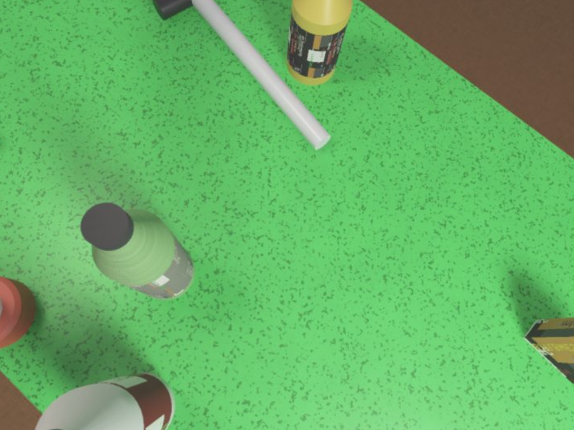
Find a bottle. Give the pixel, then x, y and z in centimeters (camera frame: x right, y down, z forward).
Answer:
(100, 424), at (-12.0, 13.5, 25.6)

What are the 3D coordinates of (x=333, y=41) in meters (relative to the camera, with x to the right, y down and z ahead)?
(0.053, -0.198, 0.461)

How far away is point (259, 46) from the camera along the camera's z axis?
544 mm

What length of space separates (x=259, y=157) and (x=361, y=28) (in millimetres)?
247

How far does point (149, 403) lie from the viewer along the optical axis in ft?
1.060

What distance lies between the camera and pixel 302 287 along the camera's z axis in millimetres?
449

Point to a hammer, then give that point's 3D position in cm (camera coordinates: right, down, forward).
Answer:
(242, 50), at (-5.6, -20.7, 51.2)

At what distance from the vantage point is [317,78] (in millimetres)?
519

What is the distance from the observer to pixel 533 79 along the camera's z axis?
63.56 inches

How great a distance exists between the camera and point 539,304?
462mm

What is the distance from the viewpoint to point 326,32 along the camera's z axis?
1.450 ft

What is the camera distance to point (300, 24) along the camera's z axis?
0.444 meters

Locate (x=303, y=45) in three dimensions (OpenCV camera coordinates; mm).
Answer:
(19, -197, 468)

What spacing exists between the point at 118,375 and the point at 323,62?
16.50 inches

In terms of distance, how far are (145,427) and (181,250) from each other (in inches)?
5.71
